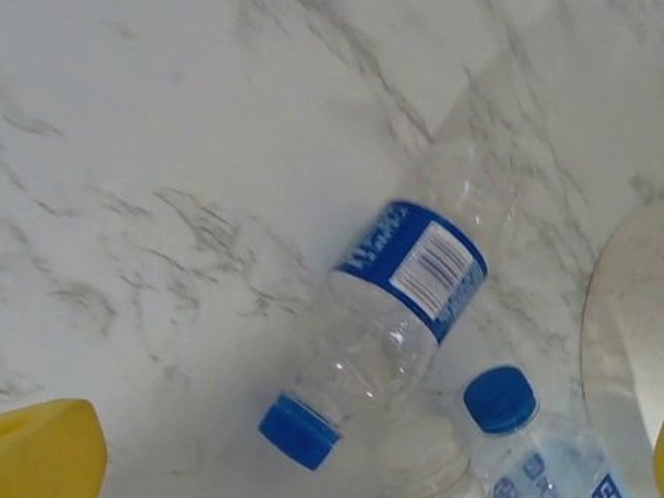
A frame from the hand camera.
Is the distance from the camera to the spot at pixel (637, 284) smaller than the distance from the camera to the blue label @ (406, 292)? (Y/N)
N
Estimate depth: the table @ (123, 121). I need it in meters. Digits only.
0.24
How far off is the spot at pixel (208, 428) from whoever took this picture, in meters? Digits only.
0.25
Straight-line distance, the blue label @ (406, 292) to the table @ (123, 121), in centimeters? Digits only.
13
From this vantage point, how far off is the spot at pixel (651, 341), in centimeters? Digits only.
31
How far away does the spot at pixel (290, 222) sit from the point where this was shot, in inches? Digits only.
11
